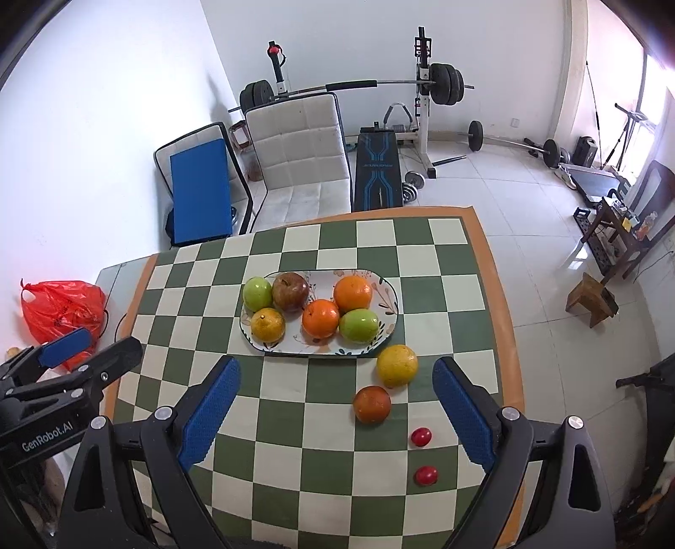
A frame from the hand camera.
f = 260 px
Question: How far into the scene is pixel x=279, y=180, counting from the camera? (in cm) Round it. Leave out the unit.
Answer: 112

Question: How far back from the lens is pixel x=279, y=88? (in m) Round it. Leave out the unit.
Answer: 1.38

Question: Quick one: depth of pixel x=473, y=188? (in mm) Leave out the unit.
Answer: 1592

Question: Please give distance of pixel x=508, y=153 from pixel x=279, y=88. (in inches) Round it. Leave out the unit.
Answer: 81

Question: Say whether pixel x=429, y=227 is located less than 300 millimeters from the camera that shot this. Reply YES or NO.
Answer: NO.

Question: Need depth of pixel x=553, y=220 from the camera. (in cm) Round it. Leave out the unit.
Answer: 134

